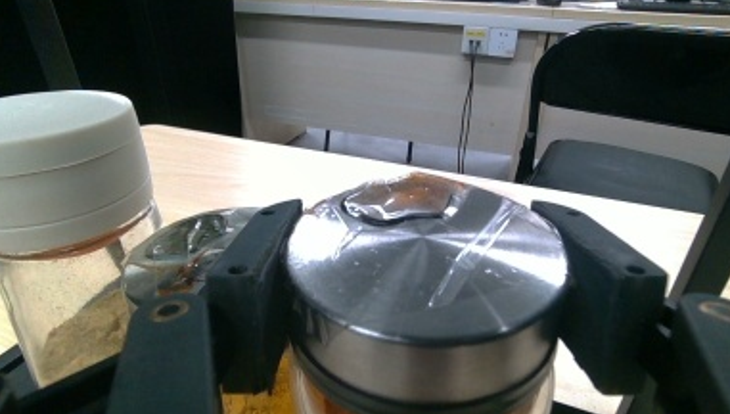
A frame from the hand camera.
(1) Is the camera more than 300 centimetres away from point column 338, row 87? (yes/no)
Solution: no
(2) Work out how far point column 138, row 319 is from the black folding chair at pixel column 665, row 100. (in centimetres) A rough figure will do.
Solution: 98 centimetres or so.
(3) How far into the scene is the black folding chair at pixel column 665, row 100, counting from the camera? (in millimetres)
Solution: 787 millimetres, roughly.
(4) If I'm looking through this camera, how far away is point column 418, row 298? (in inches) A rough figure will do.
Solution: It's about 3 inches away.
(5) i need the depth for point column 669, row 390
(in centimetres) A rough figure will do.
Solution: Depth: 6 centimetres.
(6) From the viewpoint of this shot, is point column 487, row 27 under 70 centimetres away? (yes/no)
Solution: no
